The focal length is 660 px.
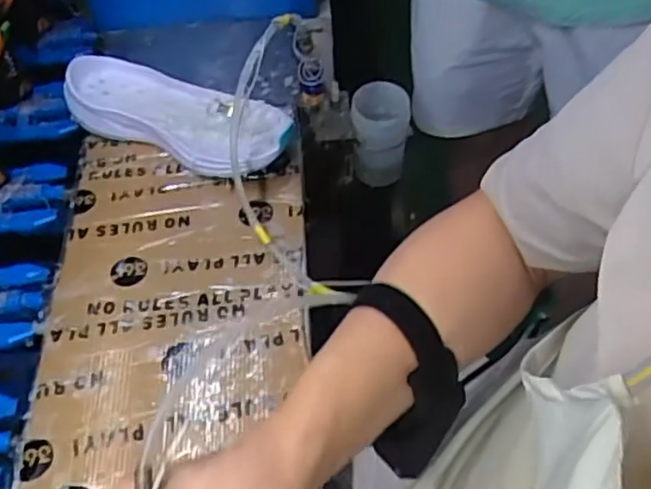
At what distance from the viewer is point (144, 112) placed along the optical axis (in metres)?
0.713

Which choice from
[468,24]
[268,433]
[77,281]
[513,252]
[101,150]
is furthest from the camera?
[468,24]

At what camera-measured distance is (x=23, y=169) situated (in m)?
0.777

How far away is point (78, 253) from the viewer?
25.45 inches

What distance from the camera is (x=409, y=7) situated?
90.2 centimetres

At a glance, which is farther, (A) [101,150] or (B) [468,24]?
(B) [468,24]

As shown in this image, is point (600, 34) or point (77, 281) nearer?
point (77, 281)

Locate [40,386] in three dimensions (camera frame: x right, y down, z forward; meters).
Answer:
(-0.242, 0.121, 0.559)

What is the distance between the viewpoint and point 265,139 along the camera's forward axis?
678 millimetres

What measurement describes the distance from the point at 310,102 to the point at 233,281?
270 mm

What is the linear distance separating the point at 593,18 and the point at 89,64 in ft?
1.872

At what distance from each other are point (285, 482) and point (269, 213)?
14.93 inches

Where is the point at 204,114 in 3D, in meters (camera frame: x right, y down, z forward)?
(-0.135, -0.145, 0.733)

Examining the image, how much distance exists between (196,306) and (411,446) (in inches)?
10.25

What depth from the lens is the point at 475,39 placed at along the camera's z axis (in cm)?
85.3

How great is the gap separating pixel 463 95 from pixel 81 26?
1.823 ft

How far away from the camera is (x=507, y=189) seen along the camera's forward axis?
39.5 centimetres

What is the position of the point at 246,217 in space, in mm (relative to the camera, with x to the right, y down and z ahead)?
(-79, -27, 654)

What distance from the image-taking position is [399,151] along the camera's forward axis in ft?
2.856

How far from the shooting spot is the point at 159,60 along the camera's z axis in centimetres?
78.1

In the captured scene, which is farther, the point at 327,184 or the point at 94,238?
the point at 327,184

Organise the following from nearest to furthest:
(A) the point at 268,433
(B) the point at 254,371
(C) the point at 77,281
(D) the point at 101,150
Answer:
(A) the point at 268,433 < (B) the point at 254,371 < (C) the point at 77,281 < (D) the point at 101,150

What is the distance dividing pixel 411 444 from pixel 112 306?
0.319m
